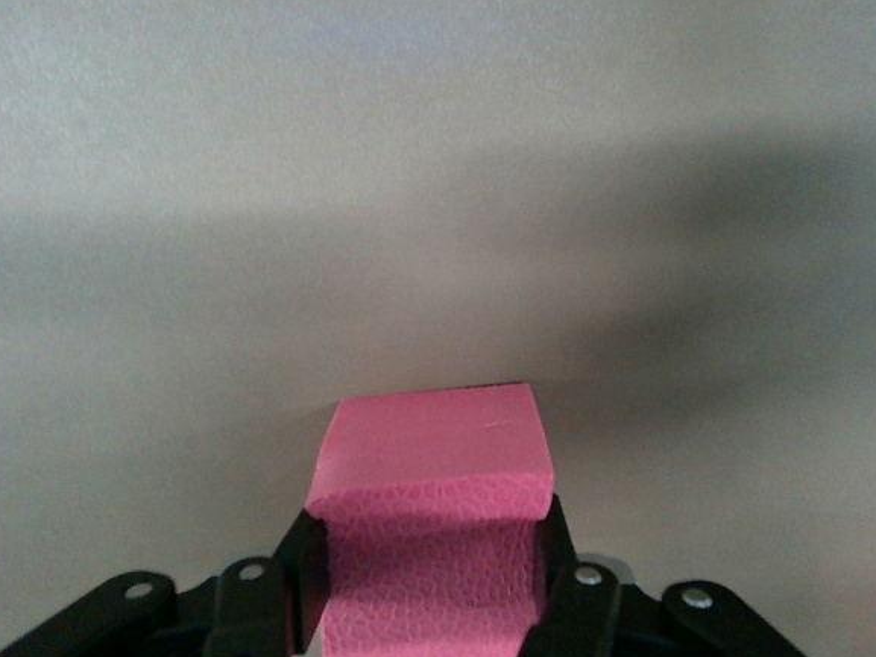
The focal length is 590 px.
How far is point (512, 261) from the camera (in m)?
0.176
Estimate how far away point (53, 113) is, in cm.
15.2
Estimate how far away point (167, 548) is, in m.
0.195
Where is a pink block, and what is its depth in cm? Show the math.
Position in the image: (431, 489)
Endpoints: (330, 544), (533, 526)
Span in the image = √((533 - 330)² + (544 - 526)²) = 204 px
Real span ≈ 4.7 cm
Distance = focal length × real span / span in the image = 590 × 4.7 / 204 = 13.6 cm
